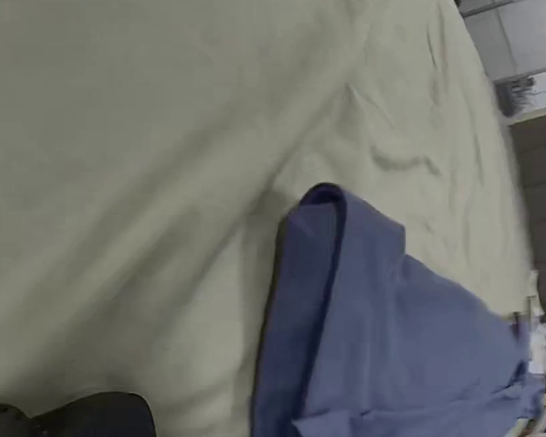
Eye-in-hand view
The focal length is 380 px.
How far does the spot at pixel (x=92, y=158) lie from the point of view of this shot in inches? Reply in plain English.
The spot at pixel (x=92, y=158) lies at roughly 3.4 inches from the camera.

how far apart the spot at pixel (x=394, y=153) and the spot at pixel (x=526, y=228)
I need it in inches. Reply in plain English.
A straight line from the spot at pixel (x=394, y=153) to the spot at pixel (x=526, y=228) would be 46.9 inches long.

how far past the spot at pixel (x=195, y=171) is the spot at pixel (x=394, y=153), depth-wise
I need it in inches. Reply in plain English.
The spot at pixel (x=394, y=153) is more remote from the camera than the spot at pixel (x=195, y=171) by 5.1 inches.

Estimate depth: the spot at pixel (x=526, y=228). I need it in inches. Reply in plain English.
Measured from the camera, the spot at pixel (x=526, y=228) is 44.0 inches away.

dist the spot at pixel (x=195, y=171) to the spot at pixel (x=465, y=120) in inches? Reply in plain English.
The actual distance between the spot at pixel (x=195, y=171) and the spot at pixel (x=465, y=120) is close to 19.9 inches.

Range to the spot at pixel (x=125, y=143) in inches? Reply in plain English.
The camera sees the spot at pixel (x=125, y=143) at a depth of 3.7 inches.

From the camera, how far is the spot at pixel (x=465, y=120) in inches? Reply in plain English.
From the viewpoint of this photo, the spot at pixel (x=465, y=120) is 19.4 inches away.

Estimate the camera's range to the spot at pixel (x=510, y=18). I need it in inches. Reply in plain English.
Along the camera's viewing axis, the spot at pixel (x=510, y=18) is 106.3 inches out.

